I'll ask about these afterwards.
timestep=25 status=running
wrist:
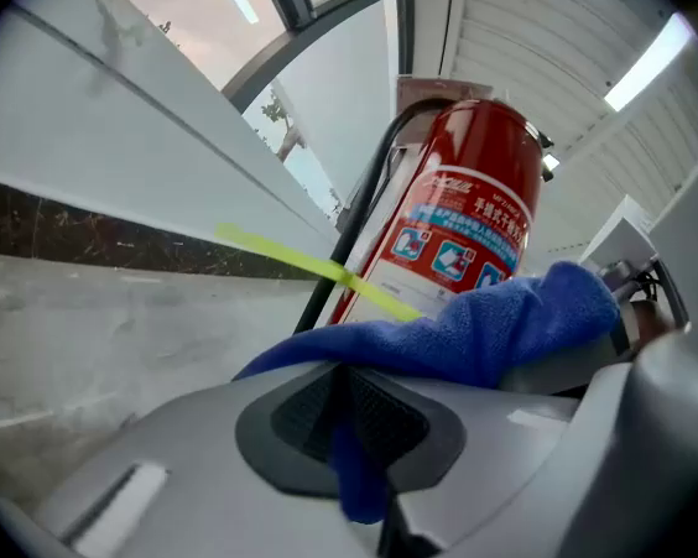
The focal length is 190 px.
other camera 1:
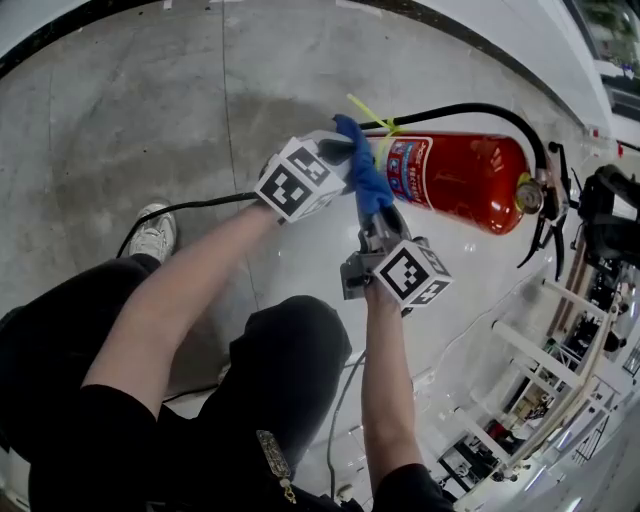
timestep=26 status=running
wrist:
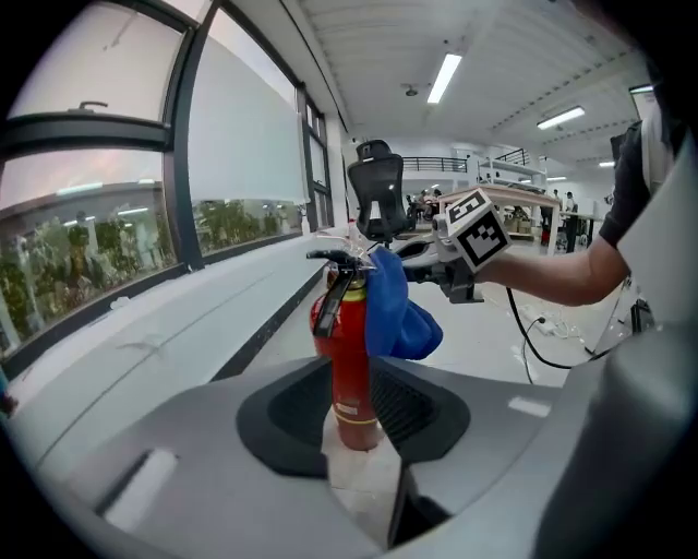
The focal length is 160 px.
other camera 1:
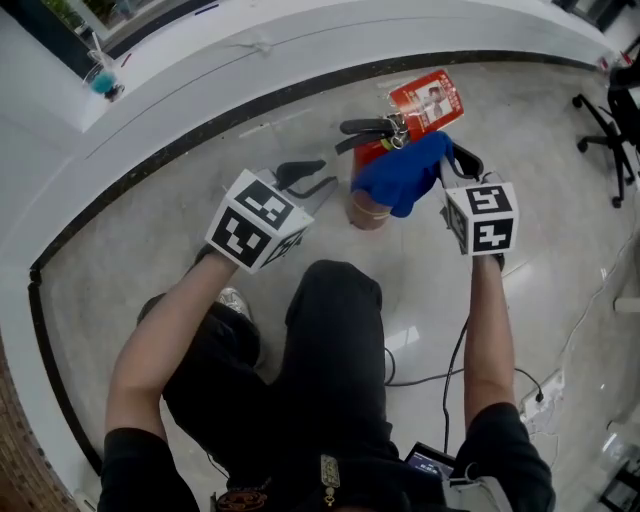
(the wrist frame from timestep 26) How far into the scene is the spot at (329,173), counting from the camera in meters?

2.71 m

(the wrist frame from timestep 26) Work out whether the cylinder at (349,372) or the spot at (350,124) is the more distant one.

the spot at (350,124)

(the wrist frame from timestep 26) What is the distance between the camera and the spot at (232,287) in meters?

0.55 m

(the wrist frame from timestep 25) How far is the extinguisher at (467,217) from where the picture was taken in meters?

0.10 m

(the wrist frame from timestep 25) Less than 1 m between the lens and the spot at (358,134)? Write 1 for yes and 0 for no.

0

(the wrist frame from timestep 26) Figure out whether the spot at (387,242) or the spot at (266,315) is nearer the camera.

the spot at (266,315)

